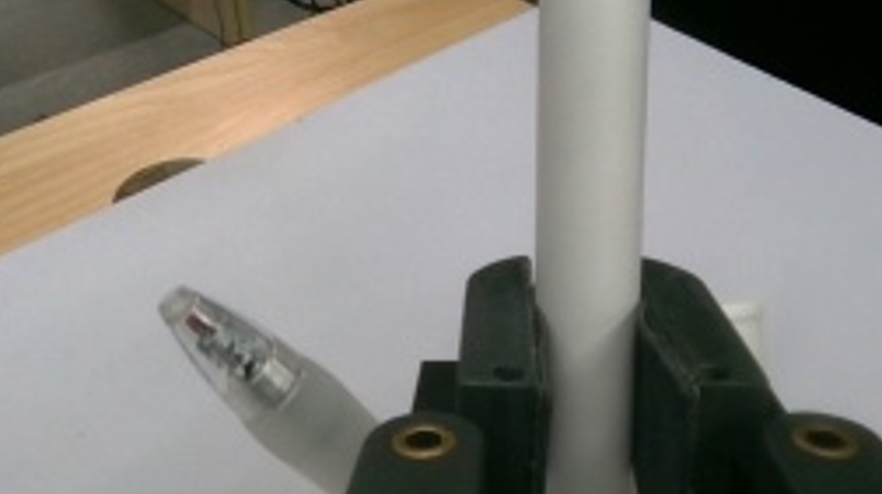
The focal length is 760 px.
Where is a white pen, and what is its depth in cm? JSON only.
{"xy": [589, 211], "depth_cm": 9.0}
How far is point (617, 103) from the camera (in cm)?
8.8
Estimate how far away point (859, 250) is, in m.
0.296
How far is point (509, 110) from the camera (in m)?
0.342
